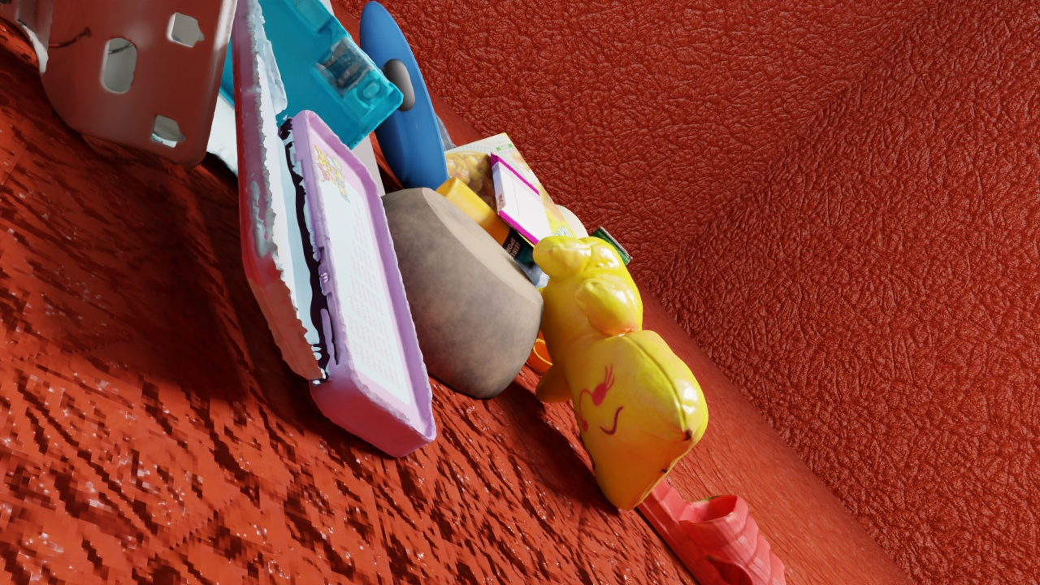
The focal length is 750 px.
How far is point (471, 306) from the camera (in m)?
0.49
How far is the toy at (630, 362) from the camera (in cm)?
55.6
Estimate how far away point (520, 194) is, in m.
0.72
